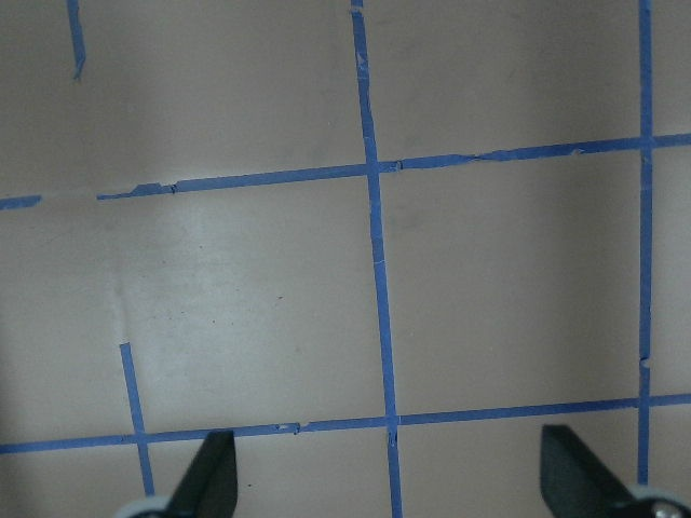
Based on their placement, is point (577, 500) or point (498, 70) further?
point (498, 70)

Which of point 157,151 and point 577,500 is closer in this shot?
point 577,500

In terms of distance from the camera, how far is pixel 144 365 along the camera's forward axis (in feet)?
1.593

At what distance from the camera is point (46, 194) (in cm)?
46.1

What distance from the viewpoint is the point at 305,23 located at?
432 millimetres

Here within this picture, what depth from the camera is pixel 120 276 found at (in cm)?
47.2

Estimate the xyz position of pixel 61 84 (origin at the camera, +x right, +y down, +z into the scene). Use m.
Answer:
(-0.255, -0.155, 0.445)

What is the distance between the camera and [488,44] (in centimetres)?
43.1

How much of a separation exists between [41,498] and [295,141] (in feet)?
1.460

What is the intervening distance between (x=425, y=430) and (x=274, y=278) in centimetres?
20.7

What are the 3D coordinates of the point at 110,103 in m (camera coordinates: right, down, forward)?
(-0.211, -0.139, 0.447)

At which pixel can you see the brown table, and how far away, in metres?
[236, 290], 0.472 metres

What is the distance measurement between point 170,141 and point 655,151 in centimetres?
43.2

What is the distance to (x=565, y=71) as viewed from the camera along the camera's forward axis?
433mm

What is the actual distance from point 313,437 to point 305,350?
0.090 metres

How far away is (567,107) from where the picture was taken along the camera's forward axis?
1.435 feet

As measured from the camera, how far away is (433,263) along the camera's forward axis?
1.518 ft

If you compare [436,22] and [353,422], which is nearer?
[436,22]
